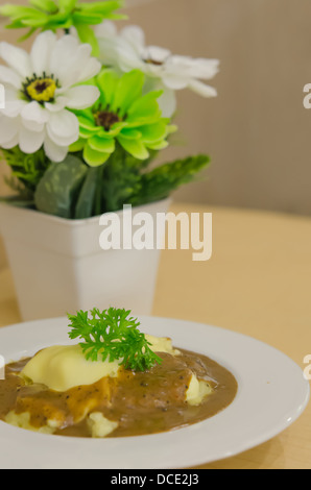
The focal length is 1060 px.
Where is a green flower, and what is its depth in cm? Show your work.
Pixel: (121, 120)
Edges: (84, 156), (161, 91)
Size in pixels = sqrt((161 - 84)^2 + (156 - 91)^2) = 101 px
Actual size ≈ 7.4 cm
Depth = focal length * actual size / size in pixels = 1060 * 7.4 / 101 = 77.7 cm
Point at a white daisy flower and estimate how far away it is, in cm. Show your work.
Pixel: (154, 64)
Edges: (95, 32), (216, 93)
Size in pixels = sqrt((216 - 95)^2 + (93 - 32)^2) = 136 px
Actual size ≈ 10.4 cm
Depth = focal length * actual size / size in pixels = 1060 * 10.4 / 136 = 81.1 cm
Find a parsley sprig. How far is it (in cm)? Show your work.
Pixel: (113, 338)
Edges: (68, 315), (161, 362)
Size in pixels = sqrt((161 - 68)^2 + (362 - 315)^2) = 104 px
Actual size ≈ 6.5 cm
Depth = focal length * actual size / size in pixels = 1060 * 6.5 / 104 = 66.2 cm
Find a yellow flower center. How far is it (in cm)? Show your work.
Pixel: (42, 90)
Edges: (27, 92), (56, 87)
Size in pixels = sqrt((56 - 27)^2 + (92 - 87)^2) = 29 px
Actual size ≈ 2.1 cm
Depth = focal length * actual size / size in pixels = 1060 * 2.1 / 29 = 76.8 cm
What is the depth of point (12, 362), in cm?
70.9
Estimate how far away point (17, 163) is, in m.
0.775
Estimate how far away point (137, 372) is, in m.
0.651
